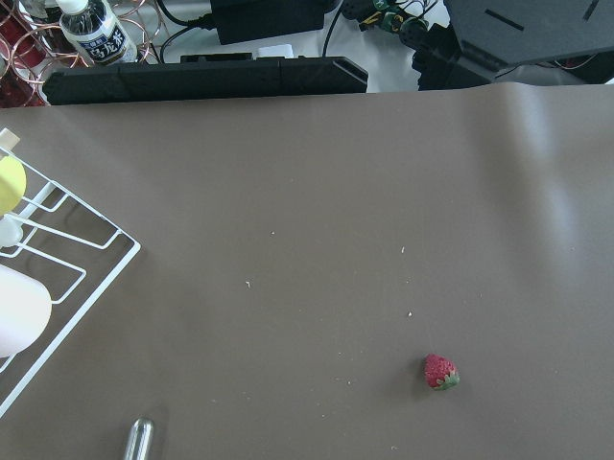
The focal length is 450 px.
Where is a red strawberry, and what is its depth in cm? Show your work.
Pixel: (439, 369)
Endpoints: (424, 371), (458, 371)
Span in pixels = 458 − 424 = 34 px
Physical span ≈ 3.2 cm
Distance from the camera = focal length × physical span / span in pixels = 450 × 3.2 / 34 = 42.4 cm
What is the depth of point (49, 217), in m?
0.509
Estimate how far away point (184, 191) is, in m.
0.520
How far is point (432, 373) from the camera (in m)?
0.442
